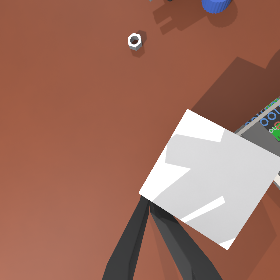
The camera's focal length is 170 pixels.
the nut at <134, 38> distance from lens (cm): 17
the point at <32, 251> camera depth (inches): 8
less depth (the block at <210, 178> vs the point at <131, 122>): block at <210, 178>
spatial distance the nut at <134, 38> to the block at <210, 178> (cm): 15
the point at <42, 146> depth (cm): 19
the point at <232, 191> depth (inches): 4
